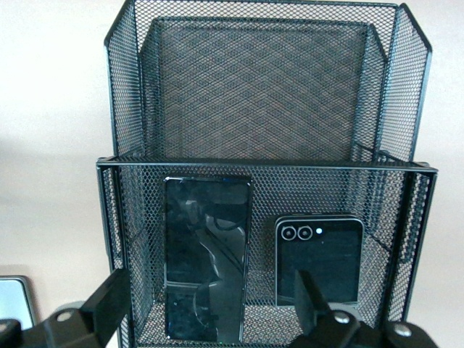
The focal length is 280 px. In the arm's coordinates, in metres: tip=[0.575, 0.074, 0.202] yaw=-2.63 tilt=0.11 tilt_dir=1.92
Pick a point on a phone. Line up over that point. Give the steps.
Phone: pixel (208, 209)
Going straight down, the gripper lands at: (221, 228)
Offset right in the image ≈ -0.010 m
Offset up in the image ≈ 0.017 m
Image right, in the arm's axes = (cos(yaw), sin(yaw)) = (cos(-2.63), sin(-2.63)) = (-0.872, -0.490)
Image up, in the arm's axes = (-sin(yaw), cos(yaw)) = (0.490, -0.872)
Move = offset right * image right + offset up * image up = -0.010 * (-0.872, -0.490) + 0.017 * (0.490, -0.872) = (0.017, -0.010) m
Goal = tip + move = (0.575, 0.074) + (0.017, -0.010) = (0.592, 0.064) m
Distance to move = sqrt(0.017^2 + (-0.010)^2) = 0.01972 m
Lined up to begin with (within 0.02 m)? 0.01972 < 0.02, so yes
